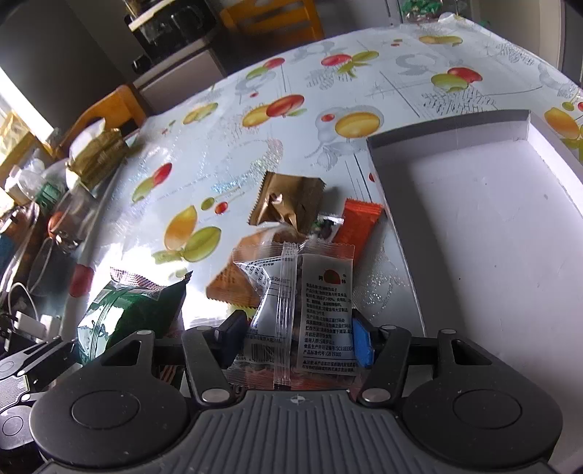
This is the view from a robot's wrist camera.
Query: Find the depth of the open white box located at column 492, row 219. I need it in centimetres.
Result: Close to 17.7 centimetres.
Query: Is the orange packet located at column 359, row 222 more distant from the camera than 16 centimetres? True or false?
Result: true
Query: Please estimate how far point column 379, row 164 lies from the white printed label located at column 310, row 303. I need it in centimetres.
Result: Approximately 15.9 centimetres.
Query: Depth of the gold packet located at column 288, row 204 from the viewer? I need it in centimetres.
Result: 22.4 centimetres.
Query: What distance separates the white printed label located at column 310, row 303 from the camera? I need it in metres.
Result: Estimated at 0.124 metres.
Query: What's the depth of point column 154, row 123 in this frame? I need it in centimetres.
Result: It's about 55.0 centimetres away.
